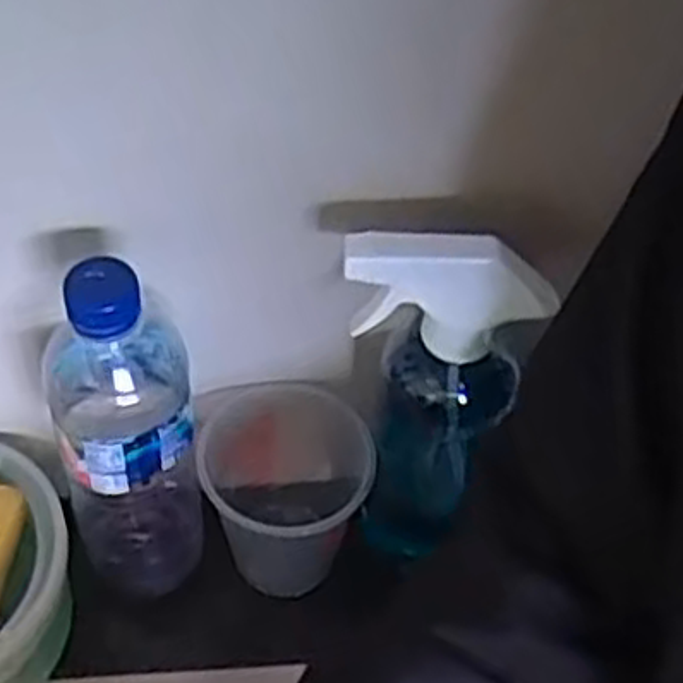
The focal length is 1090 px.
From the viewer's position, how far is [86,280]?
437 millimetres

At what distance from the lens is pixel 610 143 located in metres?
0.449

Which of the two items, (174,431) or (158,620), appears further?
(158,620)

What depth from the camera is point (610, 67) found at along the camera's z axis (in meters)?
0.424

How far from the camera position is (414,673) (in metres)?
0.418

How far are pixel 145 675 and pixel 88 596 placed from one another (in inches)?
2.10

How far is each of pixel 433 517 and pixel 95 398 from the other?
201 mm

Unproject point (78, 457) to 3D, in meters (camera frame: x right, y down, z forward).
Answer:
(-0.119, 0.052, 0.482)

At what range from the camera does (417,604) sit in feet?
1.464

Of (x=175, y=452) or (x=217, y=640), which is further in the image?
(x=217, y=640)

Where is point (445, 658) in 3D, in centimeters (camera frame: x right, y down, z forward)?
(3.8, 11.8, 41.9)

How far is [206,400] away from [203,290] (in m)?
0.066

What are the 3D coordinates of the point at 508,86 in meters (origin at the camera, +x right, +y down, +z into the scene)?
(0.064, -0.098, 0.425)

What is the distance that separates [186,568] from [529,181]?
0.287 meters

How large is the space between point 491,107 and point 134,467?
220mm

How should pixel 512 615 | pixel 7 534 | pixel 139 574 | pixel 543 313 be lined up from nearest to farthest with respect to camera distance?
pixel 512 615 < pixel 543 313 < pixel 7 534 < pixel 139 574

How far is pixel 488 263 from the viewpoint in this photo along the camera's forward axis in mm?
451

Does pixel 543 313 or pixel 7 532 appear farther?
pixel 7 532

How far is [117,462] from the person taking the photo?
481 millimetres

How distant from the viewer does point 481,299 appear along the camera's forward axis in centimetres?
46.2

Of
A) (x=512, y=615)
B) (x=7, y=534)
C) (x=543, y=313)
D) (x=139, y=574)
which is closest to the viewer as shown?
(x=512, y=615)

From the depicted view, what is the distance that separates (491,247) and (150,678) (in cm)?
29.1

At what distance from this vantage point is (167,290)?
1.739ft
